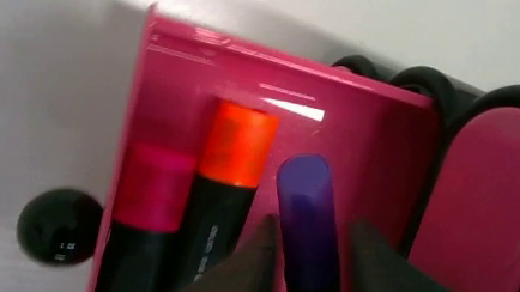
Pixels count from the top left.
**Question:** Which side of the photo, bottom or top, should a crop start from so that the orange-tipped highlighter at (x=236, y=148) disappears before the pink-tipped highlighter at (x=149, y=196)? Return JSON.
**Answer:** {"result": "top"}

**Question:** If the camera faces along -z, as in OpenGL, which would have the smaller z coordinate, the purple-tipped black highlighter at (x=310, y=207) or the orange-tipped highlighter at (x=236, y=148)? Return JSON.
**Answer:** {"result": "the orange-tipped highlighter"}

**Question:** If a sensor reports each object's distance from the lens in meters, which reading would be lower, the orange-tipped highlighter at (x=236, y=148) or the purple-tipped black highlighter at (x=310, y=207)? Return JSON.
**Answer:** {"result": "the purple-tipped black highlighter"}

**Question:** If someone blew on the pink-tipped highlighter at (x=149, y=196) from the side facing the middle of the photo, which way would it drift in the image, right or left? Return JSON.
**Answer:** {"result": "left"}

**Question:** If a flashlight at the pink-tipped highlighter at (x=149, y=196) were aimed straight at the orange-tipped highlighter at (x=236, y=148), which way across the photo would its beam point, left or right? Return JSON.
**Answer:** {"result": "right"}

